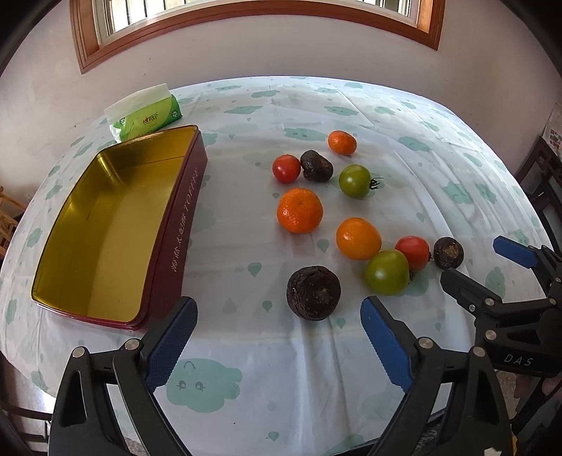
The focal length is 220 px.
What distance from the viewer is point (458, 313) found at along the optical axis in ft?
0.485

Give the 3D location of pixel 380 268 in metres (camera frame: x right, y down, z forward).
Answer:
(0.075, 0.022, 0.148)

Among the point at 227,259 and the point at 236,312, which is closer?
the point at 236,312

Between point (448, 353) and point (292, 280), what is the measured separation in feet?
0.362

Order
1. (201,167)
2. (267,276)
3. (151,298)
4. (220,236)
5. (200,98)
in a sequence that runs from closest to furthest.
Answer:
(151,298)
(267,276)
(220,236)
(201,167)
(200,98)

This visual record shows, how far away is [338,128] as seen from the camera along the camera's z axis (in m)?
0.310

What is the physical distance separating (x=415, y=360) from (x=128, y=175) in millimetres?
361

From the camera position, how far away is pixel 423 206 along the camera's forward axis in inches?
8.69

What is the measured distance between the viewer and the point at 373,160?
0.871ft

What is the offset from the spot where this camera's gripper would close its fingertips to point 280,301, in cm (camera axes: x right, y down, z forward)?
(0.1, 1.5, 3.3)

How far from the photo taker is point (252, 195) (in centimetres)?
22.5

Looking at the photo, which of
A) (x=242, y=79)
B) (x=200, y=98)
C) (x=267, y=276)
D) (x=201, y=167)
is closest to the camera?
(x=267, y=276)

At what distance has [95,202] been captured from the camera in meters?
0.226

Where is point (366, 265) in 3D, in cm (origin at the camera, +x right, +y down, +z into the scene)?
(7.7, 2.3, 18.0)

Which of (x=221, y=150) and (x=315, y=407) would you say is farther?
(x=221, y=150)

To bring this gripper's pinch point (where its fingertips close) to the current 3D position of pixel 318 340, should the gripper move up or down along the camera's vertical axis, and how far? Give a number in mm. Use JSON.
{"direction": "down", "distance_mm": 41}

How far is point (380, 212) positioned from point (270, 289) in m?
0.142

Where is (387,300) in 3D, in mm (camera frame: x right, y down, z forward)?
(91, 52, 162)

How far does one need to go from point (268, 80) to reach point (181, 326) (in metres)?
0.598

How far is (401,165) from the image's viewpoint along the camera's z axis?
26.2cm

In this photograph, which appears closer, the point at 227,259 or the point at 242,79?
the point at 227,259

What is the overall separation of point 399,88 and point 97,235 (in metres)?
1.095

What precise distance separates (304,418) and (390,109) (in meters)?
0.566

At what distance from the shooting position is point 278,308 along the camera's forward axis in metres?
0.161

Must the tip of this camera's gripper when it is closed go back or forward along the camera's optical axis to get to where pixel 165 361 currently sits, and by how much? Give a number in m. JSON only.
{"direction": "back", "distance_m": 0.064}

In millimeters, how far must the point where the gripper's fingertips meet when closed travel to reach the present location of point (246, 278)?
51

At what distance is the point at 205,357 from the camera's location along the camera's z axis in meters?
0.138
